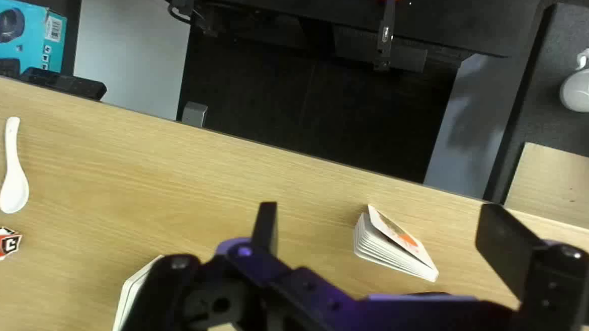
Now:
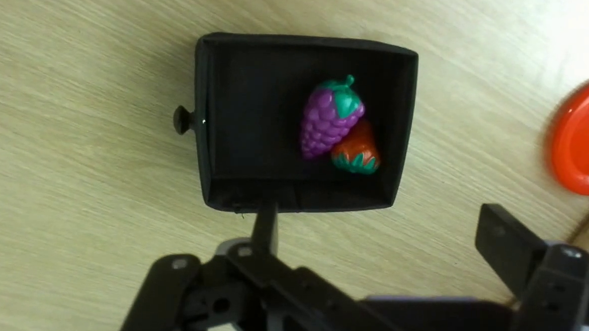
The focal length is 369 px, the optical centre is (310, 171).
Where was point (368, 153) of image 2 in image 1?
out of view
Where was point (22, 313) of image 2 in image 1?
out of view
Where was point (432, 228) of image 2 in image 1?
out of view
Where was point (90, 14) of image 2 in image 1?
hidden
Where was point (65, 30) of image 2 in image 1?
hidden
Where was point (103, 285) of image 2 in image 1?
out of view
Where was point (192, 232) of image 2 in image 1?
out of view
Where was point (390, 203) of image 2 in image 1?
out of view
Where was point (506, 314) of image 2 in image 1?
on the gripper
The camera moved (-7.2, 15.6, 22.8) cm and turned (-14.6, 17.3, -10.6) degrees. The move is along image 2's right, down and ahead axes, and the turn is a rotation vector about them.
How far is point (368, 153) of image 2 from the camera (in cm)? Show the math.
Match in image 1: out of view, so can't triangulate
Depth by eye ≈ 32.0 cm
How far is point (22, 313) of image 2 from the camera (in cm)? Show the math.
Match in image 1: out of view, so can't triangulate
Depth by eye ≈ 39.1 cm
